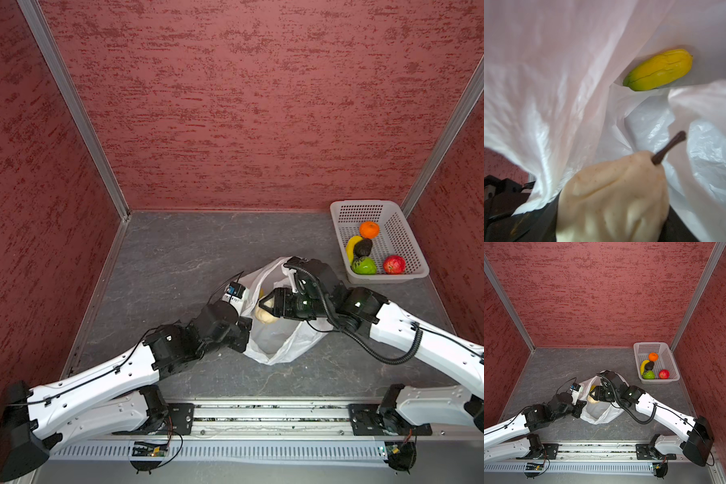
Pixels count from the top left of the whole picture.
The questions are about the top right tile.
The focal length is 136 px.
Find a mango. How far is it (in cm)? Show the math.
Position in the image: (658, 70)
Opposite edges: (651, 57), (665, 84)
Apparent size = √((665 − 651)² + (84 − 57)²) = 30 px
True size ≈ 4.8 cm
Distance = focal length × true size ÷ apparent size = 136 × 4.8 ÷ 30 = 21.8 cm
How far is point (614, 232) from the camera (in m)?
0.066
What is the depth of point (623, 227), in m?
0.067
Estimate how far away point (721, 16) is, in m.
0.193
